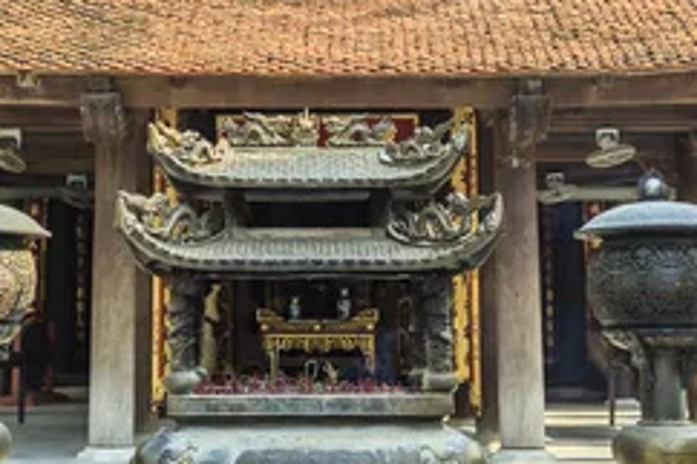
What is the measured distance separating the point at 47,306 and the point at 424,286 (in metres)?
10.5

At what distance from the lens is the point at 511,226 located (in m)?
10.5

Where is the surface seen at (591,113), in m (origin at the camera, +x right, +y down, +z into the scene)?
(2.56, -1.25, 12.23)

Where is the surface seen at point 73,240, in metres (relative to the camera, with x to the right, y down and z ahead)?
(-3.97, 0.12, 16.73)

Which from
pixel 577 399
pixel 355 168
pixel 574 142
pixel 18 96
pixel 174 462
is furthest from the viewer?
pixel 577 399

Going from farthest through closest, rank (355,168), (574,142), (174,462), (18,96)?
(574,142) > (18,96) > (355,168) > (174,462)

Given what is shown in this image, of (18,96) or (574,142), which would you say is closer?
(18,96)

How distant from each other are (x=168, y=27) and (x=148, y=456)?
17.8 ft

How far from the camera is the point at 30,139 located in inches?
540

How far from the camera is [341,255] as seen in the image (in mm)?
6811

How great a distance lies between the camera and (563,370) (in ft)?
56.0

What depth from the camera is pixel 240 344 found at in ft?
40.6

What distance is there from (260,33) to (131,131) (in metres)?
1.51

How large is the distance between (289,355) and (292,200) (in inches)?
70.5

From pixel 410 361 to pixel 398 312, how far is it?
0.90 meters

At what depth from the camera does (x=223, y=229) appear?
7282 millimetres

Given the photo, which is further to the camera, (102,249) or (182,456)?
(102,249)

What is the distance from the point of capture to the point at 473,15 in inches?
428

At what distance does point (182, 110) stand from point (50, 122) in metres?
1.47

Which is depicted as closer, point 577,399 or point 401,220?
point 401,220

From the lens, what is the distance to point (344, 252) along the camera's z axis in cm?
684

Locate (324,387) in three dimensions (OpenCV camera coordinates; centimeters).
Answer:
(-14, 83, 638)

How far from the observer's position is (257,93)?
10129 mm
